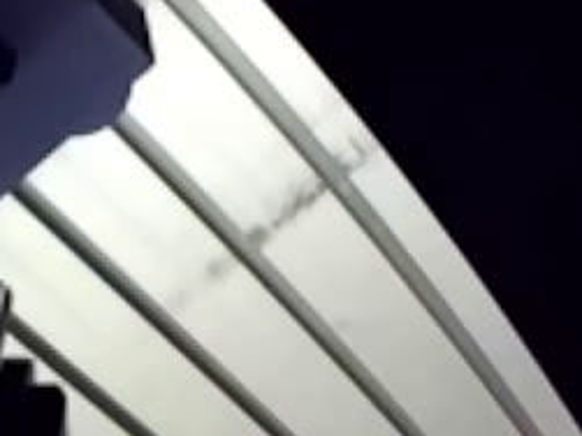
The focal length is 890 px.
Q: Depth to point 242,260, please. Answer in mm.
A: 391mm.
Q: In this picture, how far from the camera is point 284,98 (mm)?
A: 356mm.
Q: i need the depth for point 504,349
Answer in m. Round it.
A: 0.44m.
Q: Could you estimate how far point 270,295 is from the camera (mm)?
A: 397mm.
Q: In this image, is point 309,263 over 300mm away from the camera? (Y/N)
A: Y.
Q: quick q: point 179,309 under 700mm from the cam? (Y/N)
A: Y.
